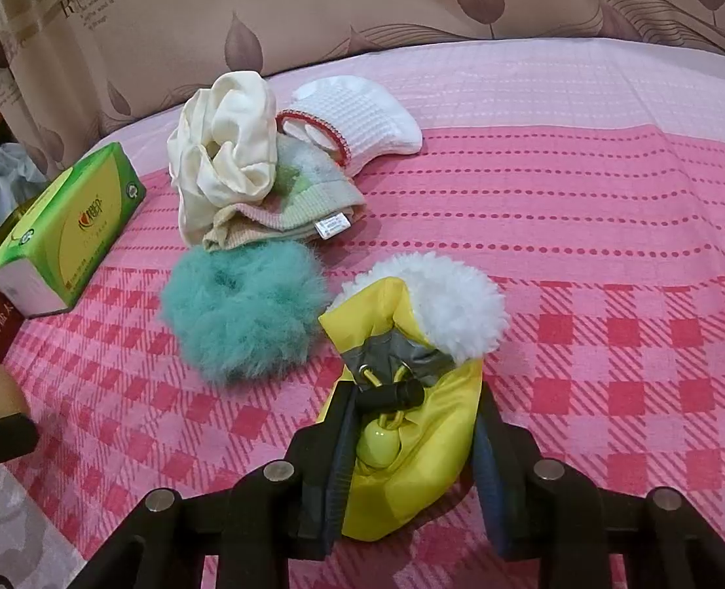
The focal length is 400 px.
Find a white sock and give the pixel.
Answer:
(362, 119)

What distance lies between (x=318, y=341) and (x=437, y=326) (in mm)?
68

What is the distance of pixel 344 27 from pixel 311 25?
0.048m

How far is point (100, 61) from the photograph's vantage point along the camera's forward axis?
468 millimetres

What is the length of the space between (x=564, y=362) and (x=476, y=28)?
417mm

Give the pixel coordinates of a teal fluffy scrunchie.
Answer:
[244,316]

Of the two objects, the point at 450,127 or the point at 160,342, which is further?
the point at 450,127

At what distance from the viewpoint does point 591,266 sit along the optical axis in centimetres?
14.7

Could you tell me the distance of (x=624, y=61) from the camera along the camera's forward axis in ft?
0.897

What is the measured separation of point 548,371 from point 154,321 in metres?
0.190

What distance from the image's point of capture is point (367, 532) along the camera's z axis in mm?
99

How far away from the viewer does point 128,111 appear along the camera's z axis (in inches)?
22.02

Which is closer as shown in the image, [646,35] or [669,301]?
[669,301]

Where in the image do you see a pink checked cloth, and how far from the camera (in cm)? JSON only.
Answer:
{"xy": [676, 306], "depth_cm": 12.2}

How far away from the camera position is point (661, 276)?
5.25 inches

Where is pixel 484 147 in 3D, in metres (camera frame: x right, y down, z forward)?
(0.071, -0.089, 0.222)

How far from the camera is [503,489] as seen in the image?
6.9 centimetres

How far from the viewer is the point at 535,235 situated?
0.544 ft

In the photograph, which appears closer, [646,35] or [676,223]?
[676,223]

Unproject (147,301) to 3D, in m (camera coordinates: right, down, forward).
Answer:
(-0.125, 0.004, 0.210)

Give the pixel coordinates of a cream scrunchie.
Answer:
[228, 155]
